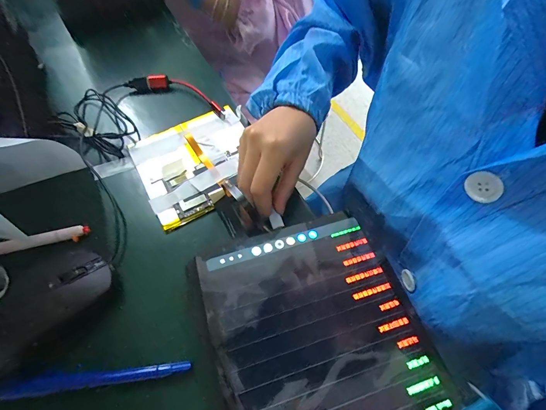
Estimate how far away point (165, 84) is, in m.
0.372
